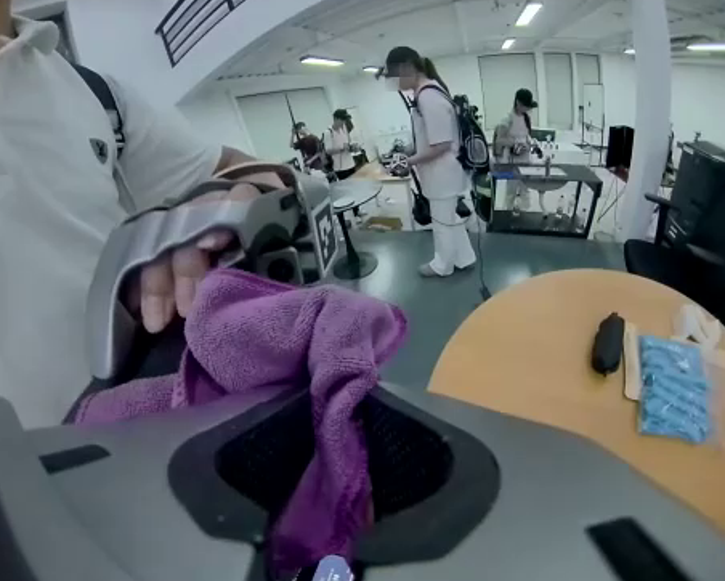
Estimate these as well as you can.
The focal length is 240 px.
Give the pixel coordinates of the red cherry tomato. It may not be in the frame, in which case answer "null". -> null
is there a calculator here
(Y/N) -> N.
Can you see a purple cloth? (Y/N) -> Y.
